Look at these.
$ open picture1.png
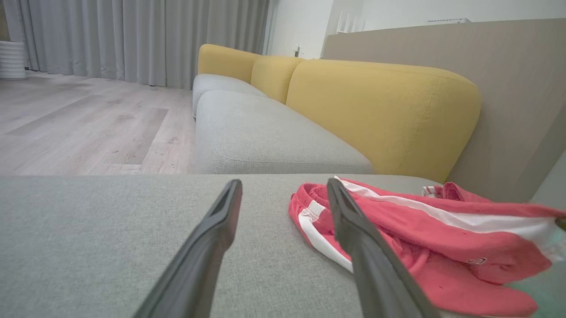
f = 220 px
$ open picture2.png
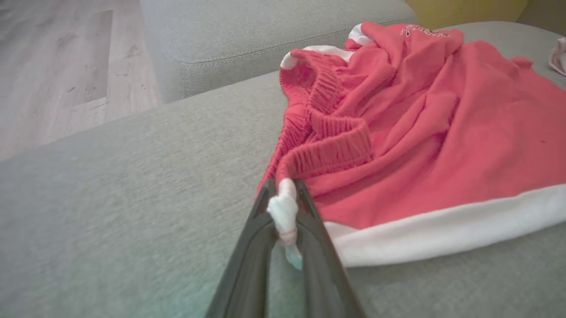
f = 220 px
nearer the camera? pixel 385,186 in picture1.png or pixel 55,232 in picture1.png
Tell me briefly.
Closer: pixel 55,232 in picture1.png
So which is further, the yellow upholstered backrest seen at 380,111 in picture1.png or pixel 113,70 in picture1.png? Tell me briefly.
Pixel 113,70 in picture1.png is the farther one.
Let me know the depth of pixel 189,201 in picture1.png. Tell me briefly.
Roughly 28.5cm from the viewpoint.
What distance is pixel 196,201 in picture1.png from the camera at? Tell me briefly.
Looks like 28.7cm.
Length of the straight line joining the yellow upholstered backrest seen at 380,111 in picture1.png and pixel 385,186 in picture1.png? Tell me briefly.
Close to 42.8cm.
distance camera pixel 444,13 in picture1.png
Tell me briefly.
108.2cm from the camera.
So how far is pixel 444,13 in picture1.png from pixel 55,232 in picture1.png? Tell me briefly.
~164.1cm
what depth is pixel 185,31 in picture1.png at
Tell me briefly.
Its depth is about 287.7cm.
